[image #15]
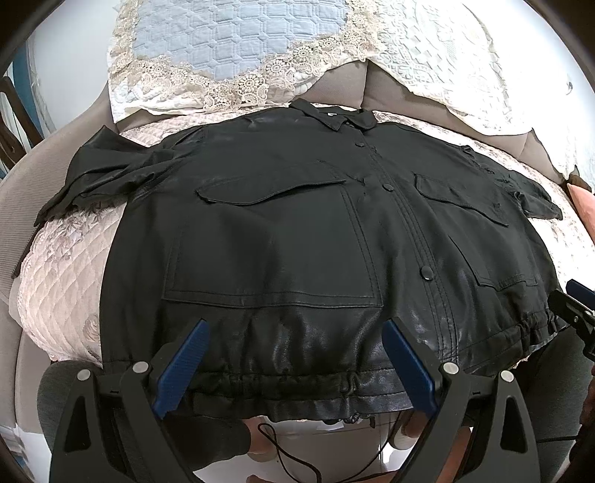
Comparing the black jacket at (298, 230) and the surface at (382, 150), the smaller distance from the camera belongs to the black jacket at (298, 230).
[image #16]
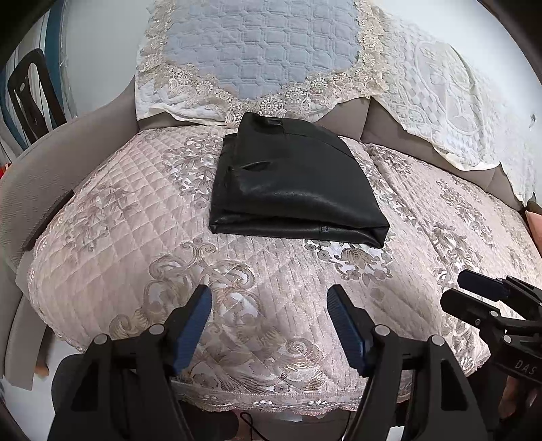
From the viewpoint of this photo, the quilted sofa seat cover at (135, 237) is 217 millimetres away.
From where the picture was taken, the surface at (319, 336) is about 166 millimetres away.
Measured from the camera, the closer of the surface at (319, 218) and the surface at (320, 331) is the surface at (320, 331).
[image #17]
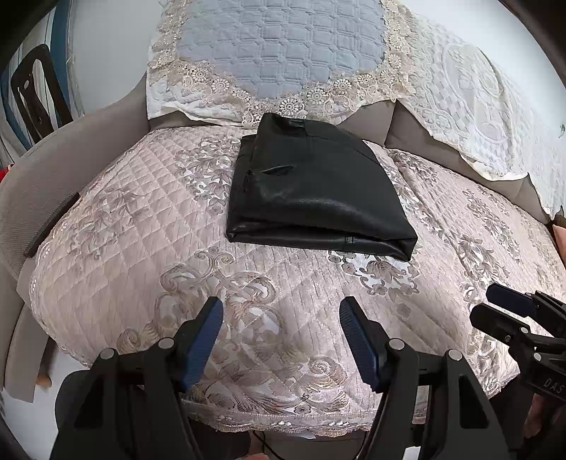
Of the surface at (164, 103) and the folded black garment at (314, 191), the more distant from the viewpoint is the surface at (164, 103).
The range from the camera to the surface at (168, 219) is 243 millimetres.
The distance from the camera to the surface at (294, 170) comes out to 219 millimetres.
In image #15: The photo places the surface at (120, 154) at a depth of 253 millimetres.
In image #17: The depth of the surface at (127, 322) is 155 millimetres.
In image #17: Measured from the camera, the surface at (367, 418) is 127 millimetres away.
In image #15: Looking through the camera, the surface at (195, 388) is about 124 millimetres away.
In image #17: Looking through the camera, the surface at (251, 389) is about 142 millimetres away.
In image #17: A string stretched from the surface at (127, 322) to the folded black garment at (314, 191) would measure 219 millimetres.
